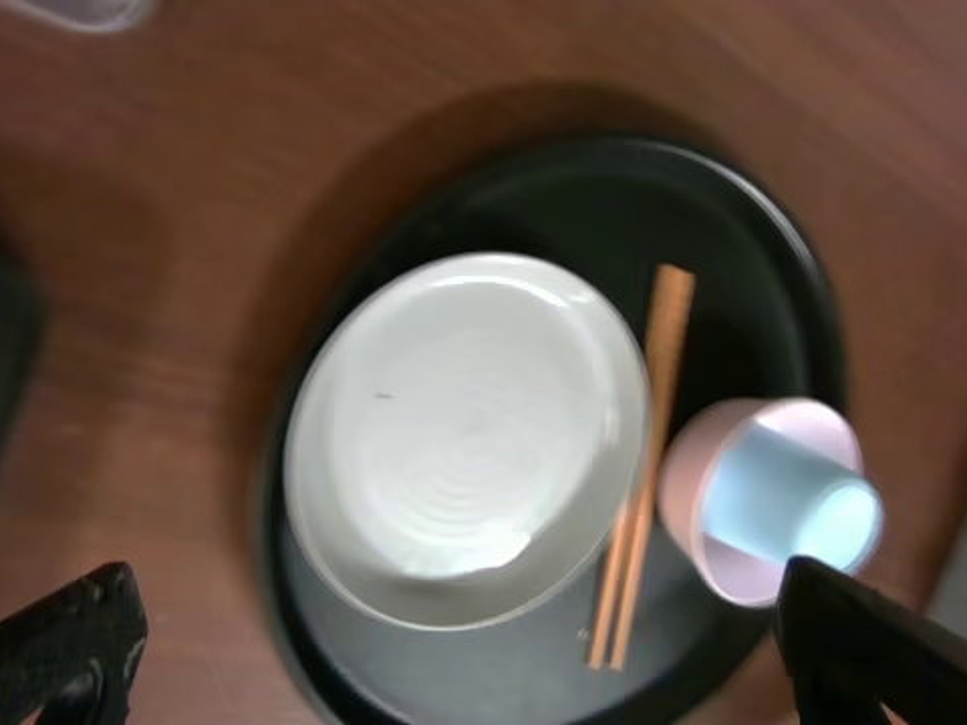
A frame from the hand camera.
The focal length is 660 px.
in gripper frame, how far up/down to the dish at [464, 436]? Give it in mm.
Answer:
down: 104
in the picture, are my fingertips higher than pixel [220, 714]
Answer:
yes
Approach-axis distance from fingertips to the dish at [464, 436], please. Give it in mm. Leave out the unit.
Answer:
208
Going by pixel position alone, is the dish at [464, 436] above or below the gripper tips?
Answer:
above
